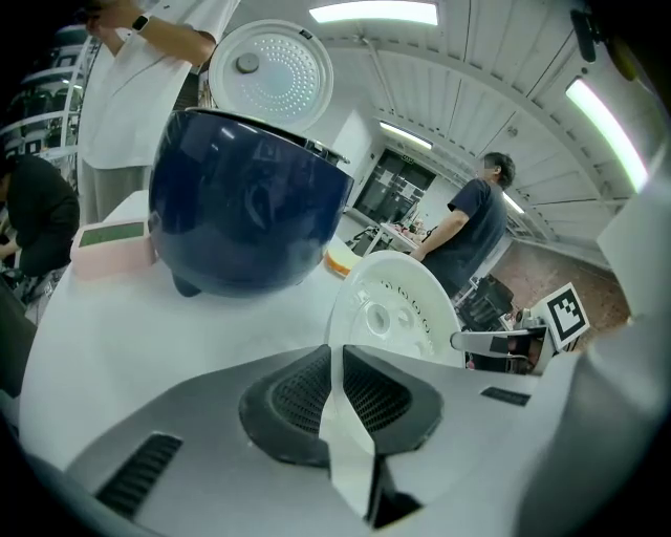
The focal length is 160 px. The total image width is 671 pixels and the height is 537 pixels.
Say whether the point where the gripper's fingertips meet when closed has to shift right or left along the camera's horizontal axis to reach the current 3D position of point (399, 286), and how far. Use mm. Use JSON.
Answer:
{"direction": "right", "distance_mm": 71}

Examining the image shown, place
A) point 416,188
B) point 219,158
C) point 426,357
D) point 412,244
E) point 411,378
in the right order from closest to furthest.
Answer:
point 411,378, point 219,158, point 426,357, point 412,244, point 416,188

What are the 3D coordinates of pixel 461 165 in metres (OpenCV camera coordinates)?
(2.860, -2.349, 2.679)

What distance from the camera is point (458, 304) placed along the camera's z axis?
3389mm

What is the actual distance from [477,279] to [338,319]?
5404 mm

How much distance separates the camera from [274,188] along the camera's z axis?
11.7cm

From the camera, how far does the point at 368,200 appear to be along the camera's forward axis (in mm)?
4807

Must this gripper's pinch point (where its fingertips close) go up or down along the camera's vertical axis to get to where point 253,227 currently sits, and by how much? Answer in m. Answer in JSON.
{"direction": "up", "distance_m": 0.089}

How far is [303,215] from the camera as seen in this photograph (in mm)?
151

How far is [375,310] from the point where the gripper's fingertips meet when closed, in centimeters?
7.0

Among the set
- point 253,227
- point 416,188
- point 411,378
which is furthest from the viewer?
point 416,188

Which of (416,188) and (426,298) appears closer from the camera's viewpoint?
(426,298)

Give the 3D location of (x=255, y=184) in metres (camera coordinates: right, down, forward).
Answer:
(-0.063, -0.065, 0.107)

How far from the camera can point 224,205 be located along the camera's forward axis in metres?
0.105

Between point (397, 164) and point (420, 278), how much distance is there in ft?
17.206

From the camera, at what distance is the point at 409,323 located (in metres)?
0.190

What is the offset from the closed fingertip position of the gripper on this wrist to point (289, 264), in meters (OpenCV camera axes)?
(-0.063, -0.057, 0.073)

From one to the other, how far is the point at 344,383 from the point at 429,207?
502.3cm

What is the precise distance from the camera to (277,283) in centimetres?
19.0

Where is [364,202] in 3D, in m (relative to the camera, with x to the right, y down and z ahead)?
(0.894, -2.100, 4.877)

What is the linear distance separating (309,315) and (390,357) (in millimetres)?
191

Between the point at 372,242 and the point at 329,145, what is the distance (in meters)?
2.338

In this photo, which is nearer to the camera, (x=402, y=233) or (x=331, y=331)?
(x=331, y=331)

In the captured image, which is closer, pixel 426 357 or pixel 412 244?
pixel 426 357

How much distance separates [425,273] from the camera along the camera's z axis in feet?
0.603

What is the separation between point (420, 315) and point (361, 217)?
5054 mm

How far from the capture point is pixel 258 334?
19.0cm
